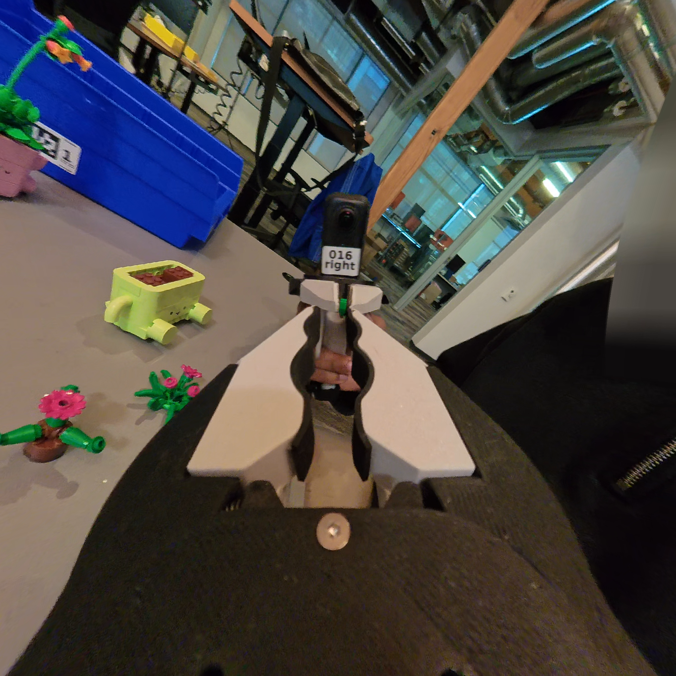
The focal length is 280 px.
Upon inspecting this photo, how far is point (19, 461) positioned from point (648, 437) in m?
0.36

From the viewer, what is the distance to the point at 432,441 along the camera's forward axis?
0.07 metres

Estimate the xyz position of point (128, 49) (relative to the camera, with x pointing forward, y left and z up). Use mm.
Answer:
(3682, 2722, 3741)

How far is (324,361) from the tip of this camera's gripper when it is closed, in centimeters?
11.2

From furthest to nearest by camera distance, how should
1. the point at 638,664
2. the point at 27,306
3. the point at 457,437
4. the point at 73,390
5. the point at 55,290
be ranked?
the point at 55,290
the point at 27,306
the point at 73,390
the point at 457,437
the point at 638,664

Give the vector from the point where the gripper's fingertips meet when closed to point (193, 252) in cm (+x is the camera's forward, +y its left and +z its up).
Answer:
(20.9, 18.4, 9.4)

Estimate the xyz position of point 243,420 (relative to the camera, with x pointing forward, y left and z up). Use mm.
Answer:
(75, 25, -22)

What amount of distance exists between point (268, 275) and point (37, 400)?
339 millimetres

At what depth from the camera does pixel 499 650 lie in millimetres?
38

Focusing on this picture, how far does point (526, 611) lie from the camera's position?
0.04 m

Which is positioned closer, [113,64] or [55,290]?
[55,290]

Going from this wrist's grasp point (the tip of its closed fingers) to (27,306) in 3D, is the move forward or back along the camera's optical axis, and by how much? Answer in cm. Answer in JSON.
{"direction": "forward", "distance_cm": 3.0}

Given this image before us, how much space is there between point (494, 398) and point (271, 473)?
295 millimetres

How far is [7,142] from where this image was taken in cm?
20.8

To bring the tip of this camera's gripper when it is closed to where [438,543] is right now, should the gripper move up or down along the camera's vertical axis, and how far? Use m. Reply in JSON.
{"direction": "down", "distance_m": 0.050}

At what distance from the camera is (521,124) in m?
3.44

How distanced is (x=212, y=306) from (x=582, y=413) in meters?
0.36

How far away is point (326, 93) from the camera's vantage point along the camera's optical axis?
50.39 inches

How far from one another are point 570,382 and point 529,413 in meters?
0.04

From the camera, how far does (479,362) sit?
1.162 feet

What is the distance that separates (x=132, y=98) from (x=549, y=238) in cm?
316.3

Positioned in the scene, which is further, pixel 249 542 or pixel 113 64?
pixel 113 64

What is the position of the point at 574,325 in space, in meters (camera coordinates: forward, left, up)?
(0.278, -0.232, 0.012)

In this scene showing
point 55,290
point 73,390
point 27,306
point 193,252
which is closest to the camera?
point 73,390

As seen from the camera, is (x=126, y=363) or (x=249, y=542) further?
(x=126, y=363)

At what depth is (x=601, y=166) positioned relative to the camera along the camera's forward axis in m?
2.32

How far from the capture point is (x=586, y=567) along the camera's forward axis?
0.162 feet
